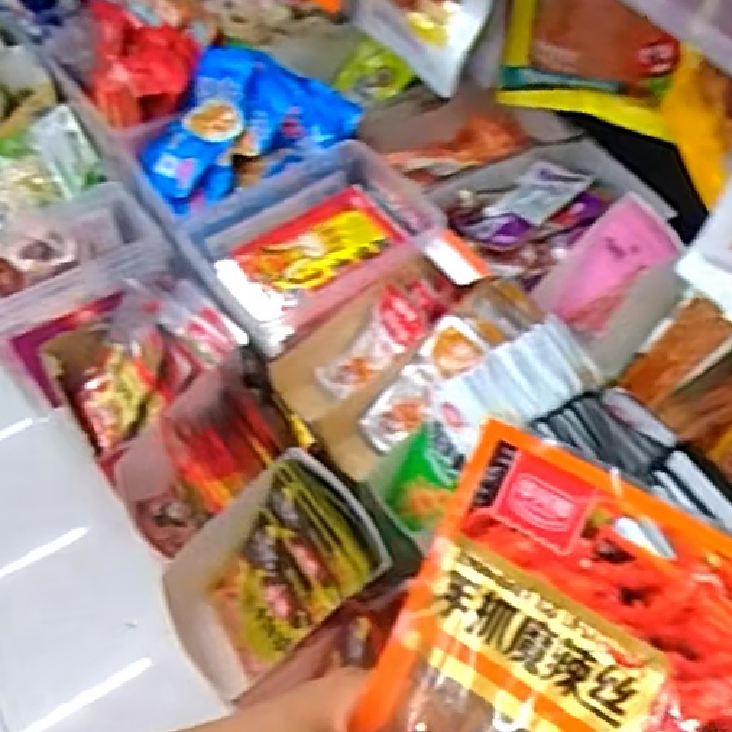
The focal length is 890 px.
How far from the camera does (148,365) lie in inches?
30.79

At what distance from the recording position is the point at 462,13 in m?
0.67

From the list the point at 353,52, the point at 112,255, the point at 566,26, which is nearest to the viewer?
the point at 566,26

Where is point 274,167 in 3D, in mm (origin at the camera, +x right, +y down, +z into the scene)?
(-85, -185, 826)

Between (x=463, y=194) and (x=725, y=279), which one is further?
(x=463, y=194)

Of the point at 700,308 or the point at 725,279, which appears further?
the point at 700,308

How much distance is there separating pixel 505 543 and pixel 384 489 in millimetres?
348

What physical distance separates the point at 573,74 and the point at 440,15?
12.2 centimetres

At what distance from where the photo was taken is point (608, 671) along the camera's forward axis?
1.085 feet

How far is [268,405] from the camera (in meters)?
0.73

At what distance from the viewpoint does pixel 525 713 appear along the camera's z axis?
0.34 m

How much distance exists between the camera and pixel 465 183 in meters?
0.85

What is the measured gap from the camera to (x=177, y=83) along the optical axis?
89.5 cm

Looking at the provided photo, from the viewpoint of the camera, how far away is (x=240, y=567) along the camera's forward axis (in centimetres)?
70.8

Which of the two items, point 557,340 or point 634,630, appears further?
point 557,340

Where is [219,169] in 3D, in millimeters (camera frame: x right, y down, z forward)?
(-139, -185, 841)

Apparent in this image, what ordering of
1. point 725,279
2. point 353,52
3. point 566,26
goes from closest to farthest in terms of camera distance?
point 725,279 < point 566,26 < point 353,52

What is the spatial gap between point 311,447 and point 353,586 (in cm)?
11.0

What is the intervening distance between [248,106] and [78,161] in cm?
23.8

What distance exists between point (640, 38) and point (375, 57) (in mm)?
401

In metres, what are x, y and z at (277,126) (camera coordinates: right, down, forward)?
(-0.085, -0.228, 0.845)

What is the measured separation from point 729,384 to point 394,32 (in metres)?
0.39

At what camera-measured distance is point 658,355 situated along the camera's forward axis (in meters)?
0.71
